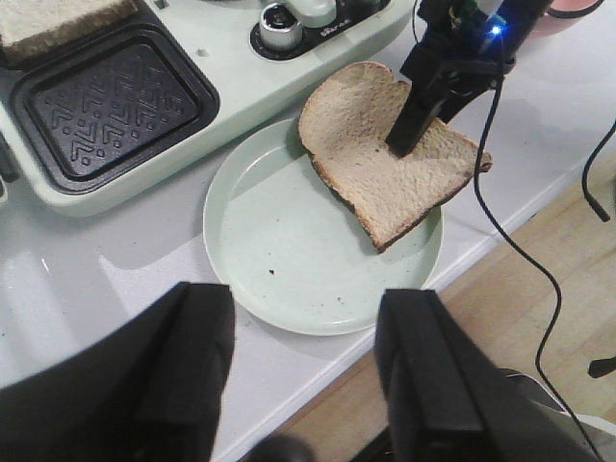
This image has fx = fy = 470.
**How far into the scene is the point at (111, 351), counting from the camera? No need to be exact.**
Approximately 8 centimetres.

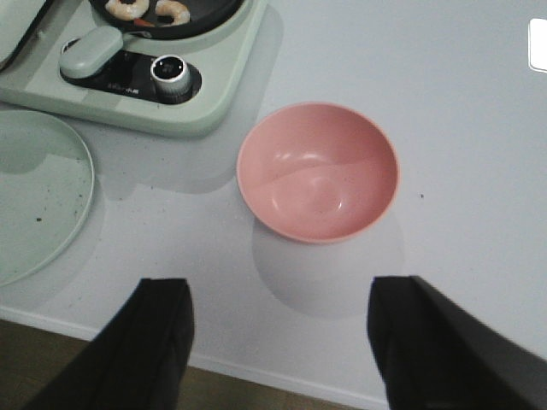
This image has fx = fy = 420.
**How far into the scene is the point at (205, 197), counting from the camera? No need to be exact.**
Approximately 40 centimetres.

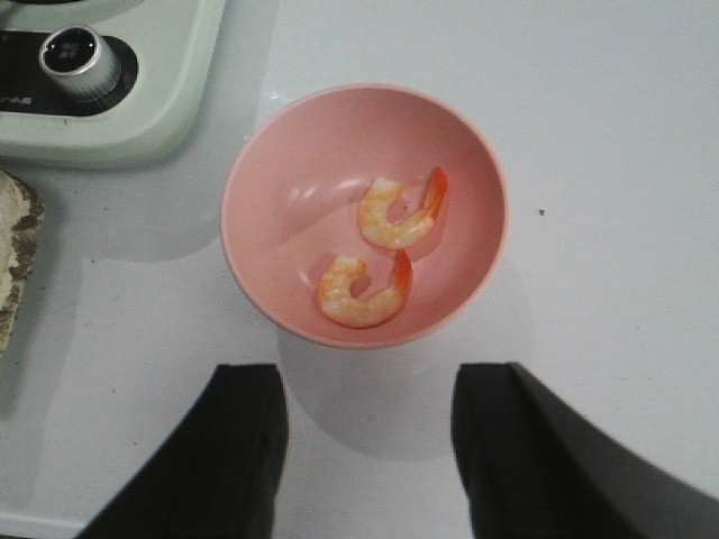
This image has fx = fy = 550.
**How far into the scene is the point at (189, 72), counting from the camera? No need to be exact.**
Approximately 29 centimetres.

